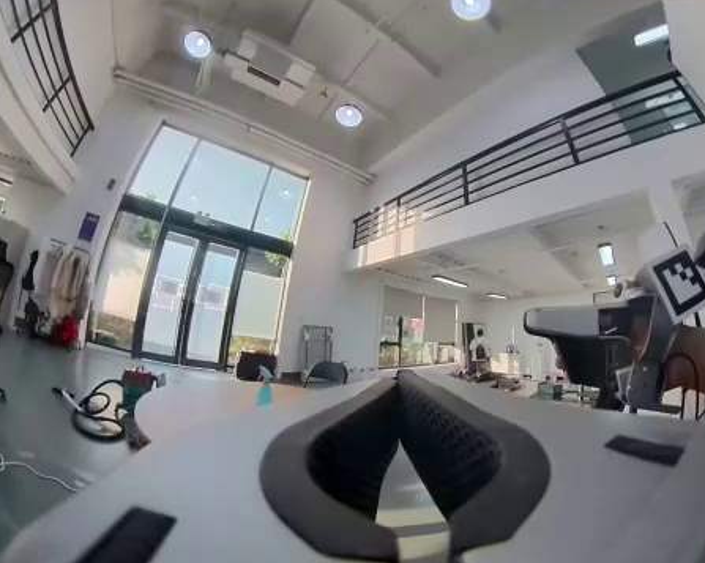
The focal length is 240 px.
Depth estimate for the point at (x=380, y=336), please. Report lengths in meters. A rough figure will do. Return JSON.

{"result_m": 5.4}

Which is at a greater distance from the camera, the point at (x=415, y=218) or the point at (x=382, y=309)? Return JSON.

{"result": "point at (x=382, y=309)"}

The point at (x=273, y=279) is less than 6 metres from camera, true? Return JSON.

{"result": true}

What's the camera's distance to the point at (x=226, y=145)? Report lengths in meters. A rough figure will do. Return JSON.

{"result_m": 4.2}

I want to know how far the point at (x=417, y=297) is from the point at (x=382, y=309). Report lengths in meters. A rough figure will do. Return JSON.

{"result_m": 1.3}

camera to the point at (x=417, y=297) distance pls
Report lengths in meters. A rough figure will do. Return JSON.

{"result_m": 6.3}

